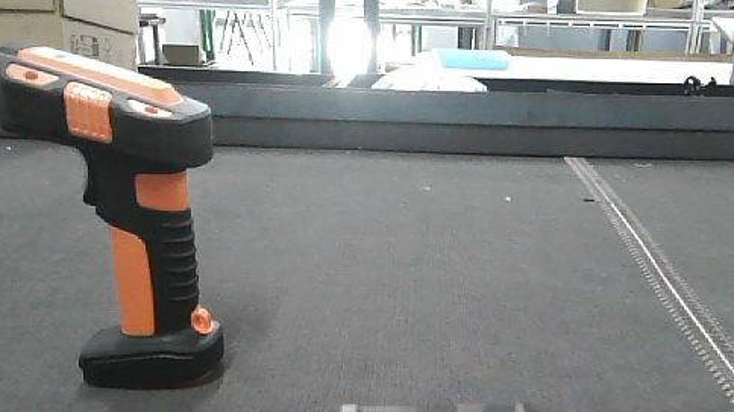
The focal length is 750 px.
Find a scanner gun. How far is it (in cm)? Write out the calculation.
Position in the image: (143, 218)
Edges: (85, 56), (191, 382)
Span in the image = √((191 − 85)² + (382 − 56)²) = 343 px
True span ≈ 18.0 cm
Depth = focal length × true span ÷ span in the image = 750 × 18.0 ÷ 343 = 39.4 cm
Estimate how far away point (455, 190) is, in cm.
83.8
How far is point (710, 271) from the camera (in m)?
0.623
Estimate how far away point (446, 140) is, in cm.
100.4
